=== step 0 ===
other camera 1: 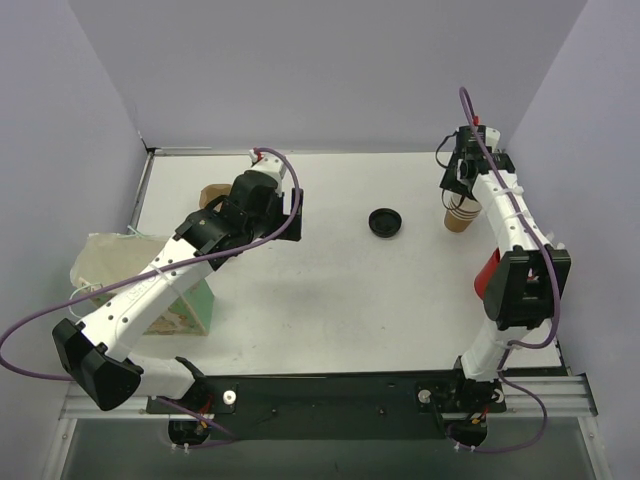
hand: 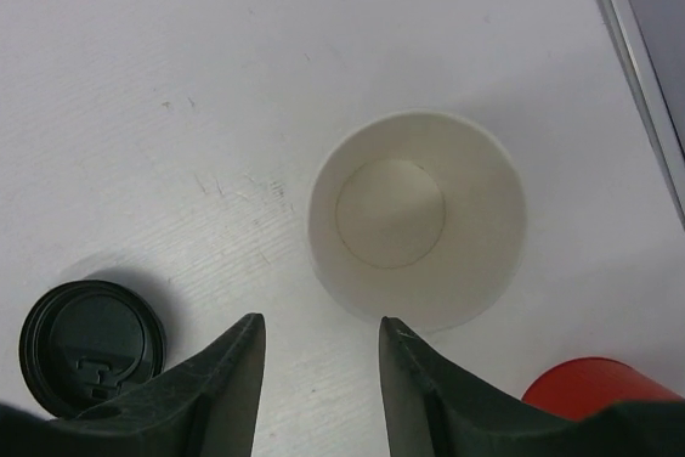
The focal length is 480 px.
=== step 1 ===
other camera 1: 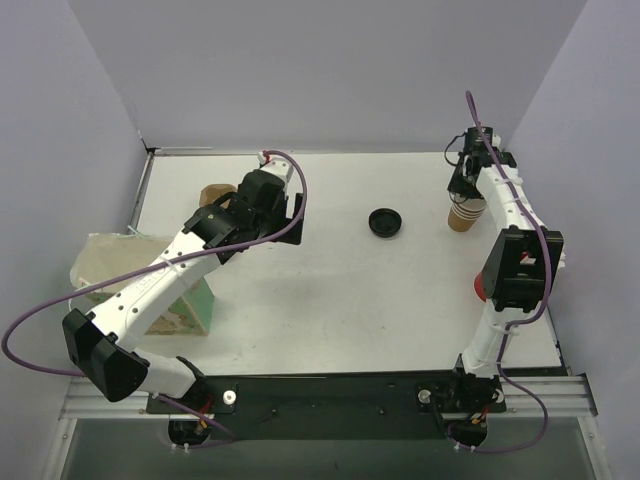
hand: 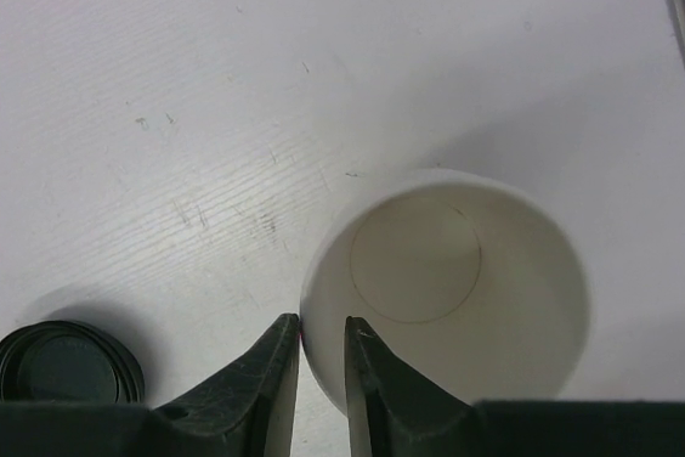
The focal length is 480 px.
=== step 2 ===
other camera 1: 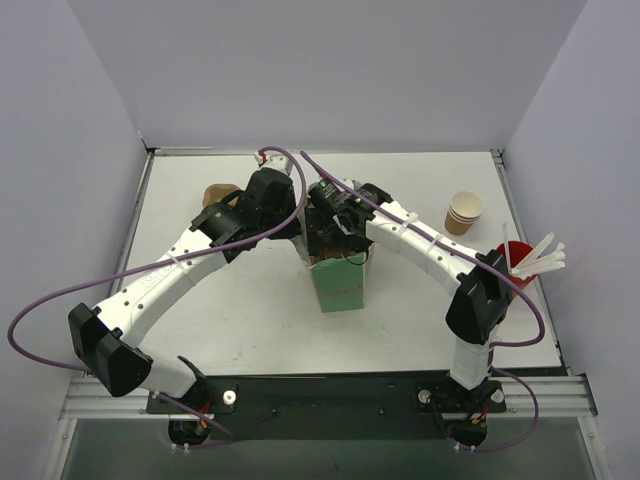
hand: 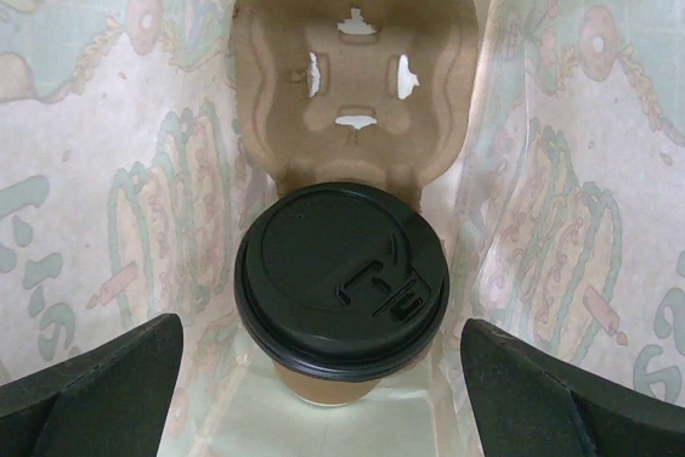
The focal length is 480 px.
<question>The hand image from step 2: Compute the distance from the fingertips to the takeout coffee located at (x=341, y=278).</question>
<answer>0.033 m from the fingertips.</answer>
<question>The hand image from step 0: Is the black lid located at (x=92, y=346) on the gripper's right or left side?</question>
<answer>Looks like left.</answer>
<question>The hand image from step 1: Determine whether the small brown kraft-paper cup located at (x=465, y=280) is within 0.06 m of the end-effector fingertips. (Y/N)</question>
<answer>N</answer>
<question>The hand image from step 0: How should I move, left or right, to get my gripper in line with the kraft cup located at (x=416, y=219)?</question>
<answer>Right, as far as I can tell.</answer>
